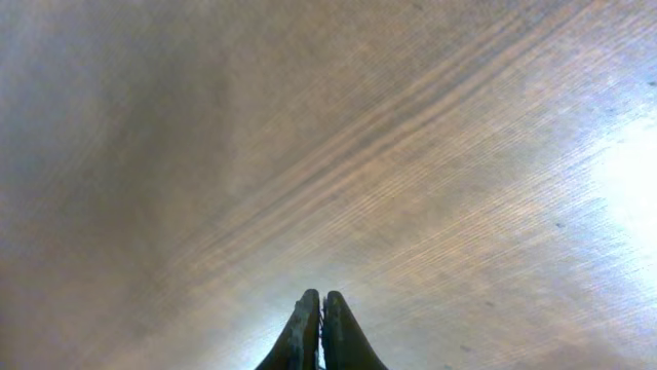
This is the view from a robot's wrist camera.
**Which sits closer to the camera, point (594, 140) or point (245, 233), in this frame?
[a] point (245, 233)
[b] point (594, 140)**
[b]

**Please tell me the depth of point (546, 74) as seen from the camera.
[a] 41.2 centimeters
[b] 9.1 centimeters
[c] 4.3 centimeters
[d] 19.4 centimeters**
[d]

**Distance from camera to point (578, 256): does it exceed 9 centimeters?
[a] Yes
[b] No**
[a]

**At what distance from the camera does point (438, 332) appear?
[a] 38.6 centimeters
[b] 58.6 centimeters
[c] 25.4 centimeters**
[c]

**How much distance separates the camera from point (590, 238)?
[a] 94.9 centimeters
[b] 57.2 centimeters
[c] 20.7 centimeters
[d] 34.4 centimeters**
[c]

